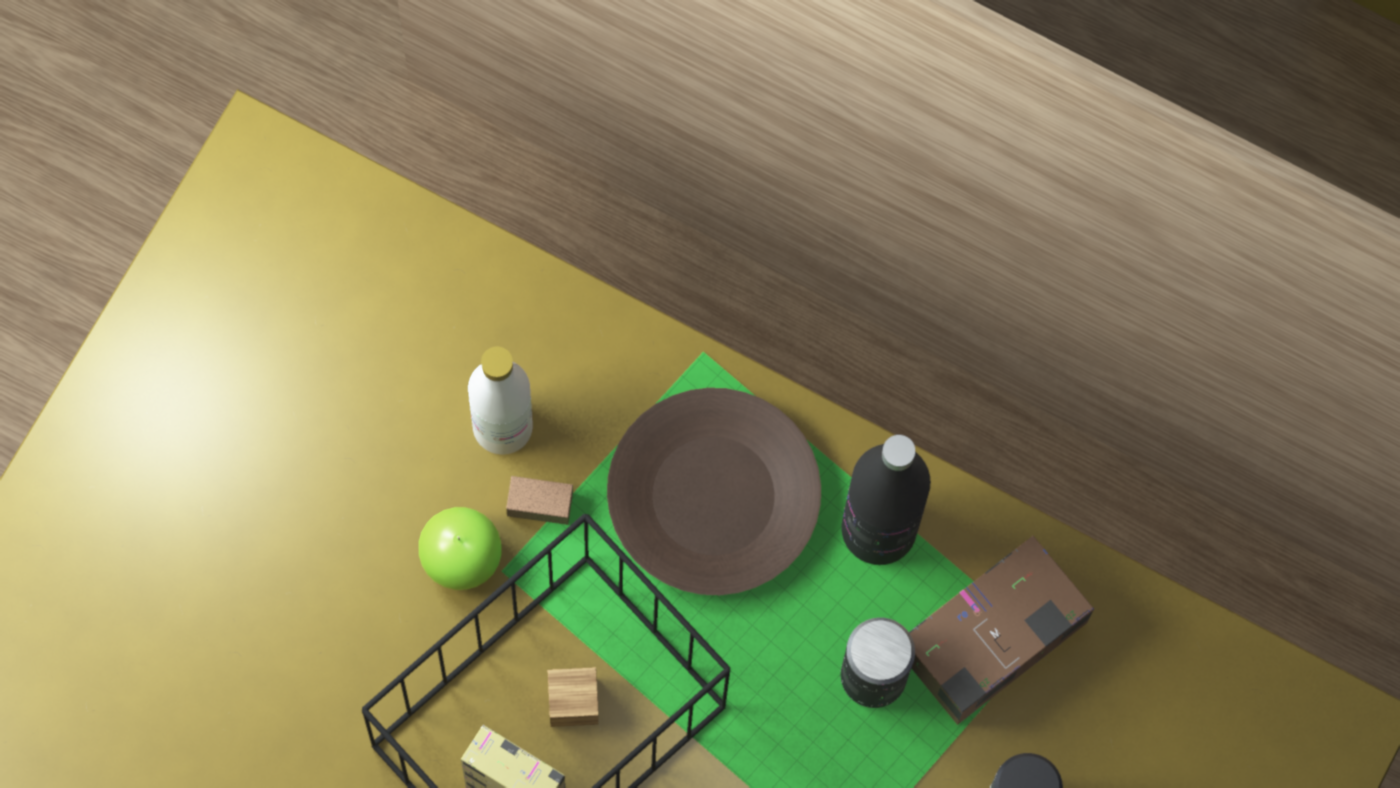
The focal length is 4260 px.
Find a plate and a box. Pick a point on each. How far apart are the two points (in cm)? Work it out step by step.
Plate: at (713, 491), depth ~ 425.5 cm
Box: at (997, 629), depth ~ 416.0 cm
Offset across the image ~ 30.7 cm
Depth offset = 425.5 - 416.0 = 9.5 cm
Total distance = sqrt(offset across the image**2 + depth offset**2) = sqrt(30.7**2 + 9.5**2) = 32.1 cm
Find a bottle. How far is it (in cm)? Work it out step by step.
Pixel: (885, 502)
Edge pixels: (849, 489), (923, 510)
Span in the image = sqrt((923 - 849)**2 + (510 - 489)**2) = 77 px
Real span ~ 7.3 cm
Depth = focal length * real span / span in the image = 4260 * 7.3 / 77 = 403.9 cm
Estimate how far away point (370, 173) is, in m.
4.344
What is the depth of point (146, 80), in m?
5.138
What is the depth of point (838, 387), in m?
5.051
